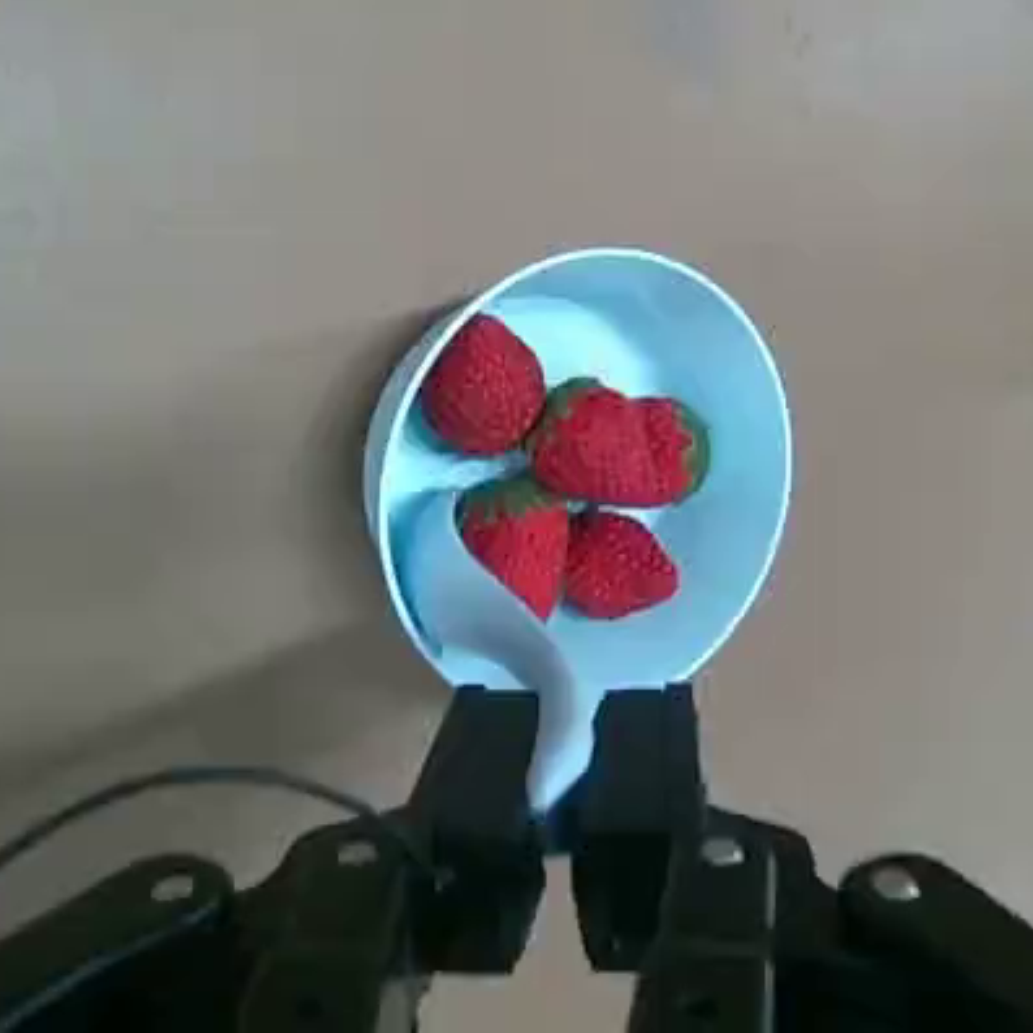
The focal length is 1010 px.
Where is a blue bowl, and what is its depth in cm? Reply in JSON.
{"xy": [763, 526], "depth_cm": 28.7}
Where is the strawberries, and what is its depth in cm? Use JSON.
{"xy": [597, 446], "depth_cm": 25.6}
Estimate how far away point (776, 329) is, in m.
0.35
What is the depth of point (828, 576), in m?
0.37
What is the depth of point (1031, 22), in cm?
42.1
